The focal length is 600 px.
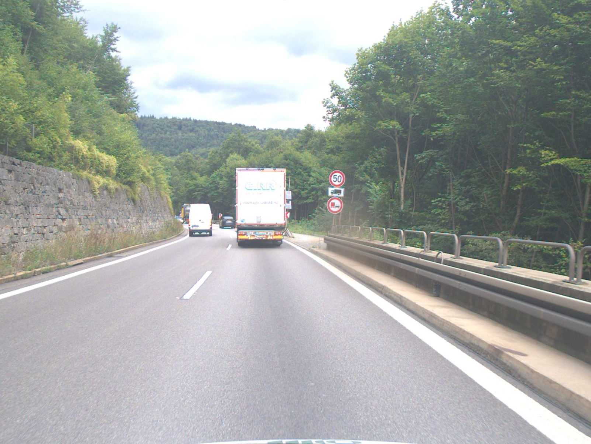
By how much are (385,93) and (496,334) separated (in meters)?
24.5

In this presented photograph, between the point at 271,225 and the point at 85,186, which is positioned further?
the point at 271,225

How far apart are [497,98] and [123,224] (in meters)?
20.0

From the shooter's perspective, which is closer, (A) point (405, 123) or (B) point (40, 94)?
(B) point (40, 94)

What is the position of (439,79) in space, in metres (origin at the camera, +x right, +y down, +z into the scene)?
(4.91, -4.63, 20.49)

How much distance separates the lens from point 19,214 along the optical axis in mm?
17797

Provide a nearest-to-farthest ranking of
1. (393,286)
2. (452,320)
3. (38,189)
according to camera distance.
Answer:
1. (452,320)
2. (393,286)
3. (38,189)

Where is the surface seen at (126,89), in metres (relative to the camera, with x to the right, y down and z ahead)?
(-19.84, -14.75, 69.44)

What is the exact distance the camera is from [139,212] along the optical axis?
125ft

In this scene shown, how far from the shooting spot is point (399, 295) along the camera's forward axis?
1137 centimetres

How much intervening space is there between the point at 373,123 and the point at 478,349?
24619 millimetres

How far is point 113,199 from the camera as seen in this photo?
31.3m

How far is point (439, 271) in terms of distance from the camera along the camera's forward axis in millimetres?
10903

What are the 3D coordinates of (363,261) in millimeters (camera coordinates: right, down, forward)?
(2167, 1209, 19146)

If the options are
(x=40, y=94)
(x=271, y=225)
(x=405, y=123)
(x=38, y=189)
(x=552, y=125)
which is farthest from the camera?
(x=405, y=123)

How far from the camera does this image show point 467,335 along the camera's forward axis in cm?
750

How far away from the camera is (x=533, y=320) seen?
24.0 ft

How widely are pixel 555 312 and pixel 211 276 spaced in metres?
10.7

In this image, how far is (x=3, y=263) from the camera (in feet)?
49.2

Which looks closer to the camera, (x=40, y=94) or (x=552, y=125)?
(x=552, y=125)

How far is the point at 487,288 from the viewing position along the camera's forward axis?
8507mm

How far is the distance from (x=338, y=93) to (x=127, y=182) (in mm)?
14369

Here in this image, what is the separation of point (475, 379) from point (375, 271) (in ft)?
32.0
